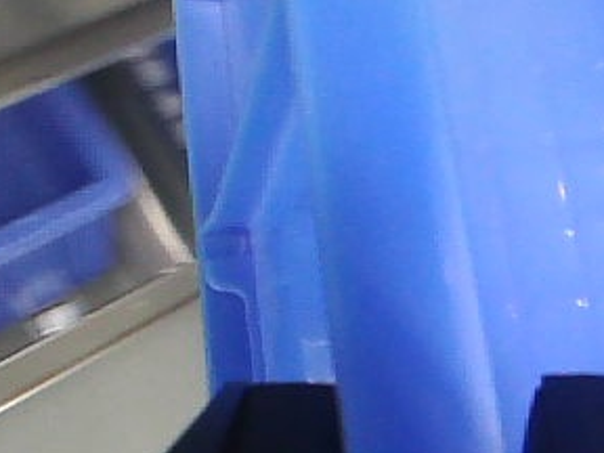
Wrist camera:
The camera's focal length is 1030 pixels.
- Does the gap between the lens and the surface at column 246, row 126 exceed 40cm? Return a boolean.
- false
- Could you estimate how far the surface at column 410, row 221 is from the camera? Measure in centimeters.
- 10.7cm, roughly.
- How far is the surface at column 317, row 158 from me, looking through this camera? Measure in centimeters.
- Its depth is about 11.2cm.
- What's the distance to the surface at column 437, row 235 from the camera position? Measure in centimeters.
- It's 10.7cm away.
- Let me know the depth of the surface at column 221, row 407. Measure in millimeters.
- Maybe 102mm.
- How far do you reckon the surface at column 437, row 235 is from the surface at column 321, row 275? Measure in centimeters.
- About 1.3cm.
